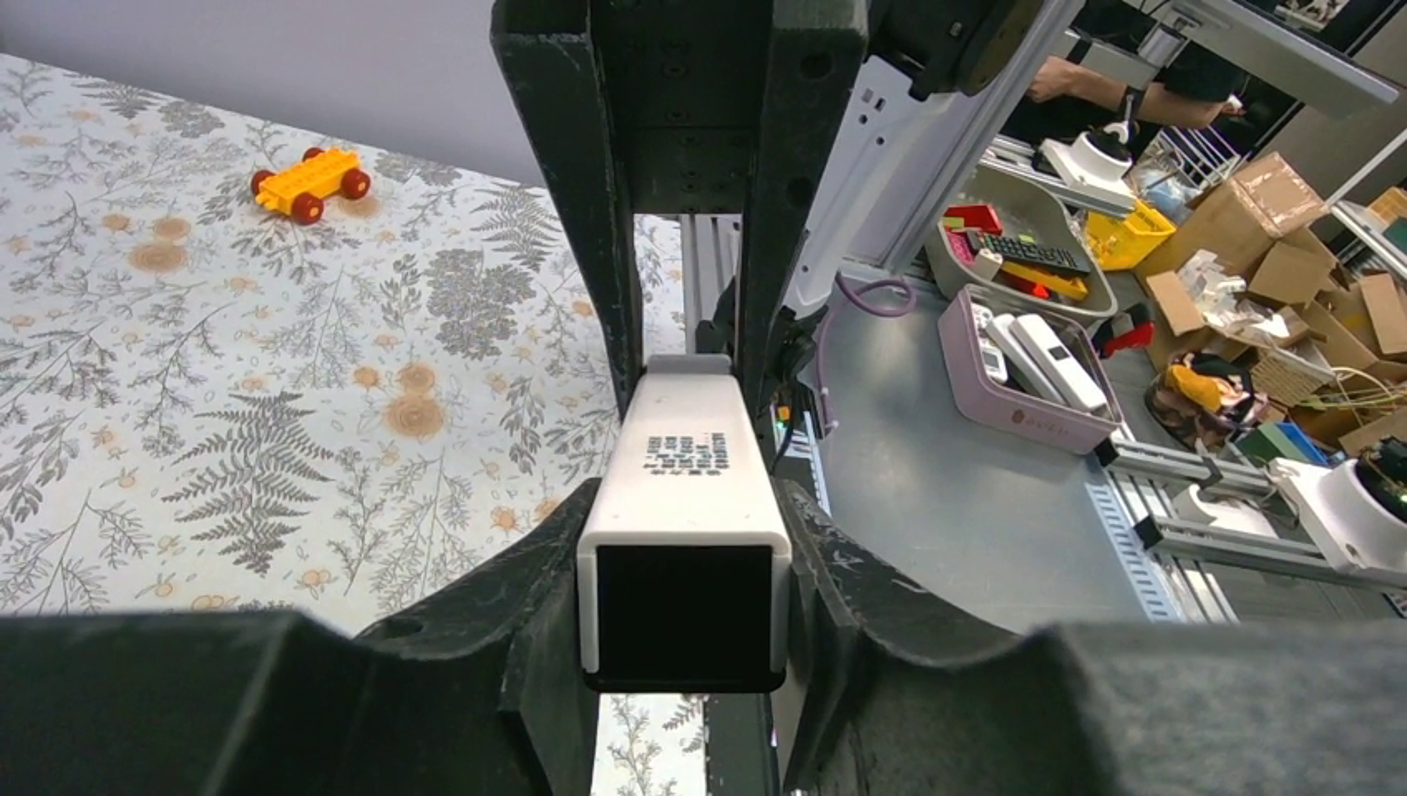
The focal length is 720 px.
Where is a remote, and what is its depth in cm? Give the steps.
Pixel: (1057, 364)
Edge pixels: (1022, 316), (1096, 412)
Apparent span = √((1096 - 1022)² + (412 - 316)²) = 121 px
True span ≈ 13.9 cm
Distance from the camera = focal length × true span / apparent span = 720 × 13.9 / 121 = 82.7 cm
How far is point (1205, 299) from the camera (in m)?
2.795
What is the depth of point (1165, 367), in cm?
284.6
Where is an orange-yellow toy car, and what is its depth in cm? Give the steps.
Pixel: (291, 191)
Edge pixels: (262, 207), (359, 164)
Apparent span = √((359 - 262)² + (207 - 164)²) = 106 px
True span ≈ 10.1 cm
Distance from the camera = focal length × true span / apparent span = 720 × 10.1 / 106 = 68.6 cm
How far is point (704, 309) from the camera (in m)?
0.788
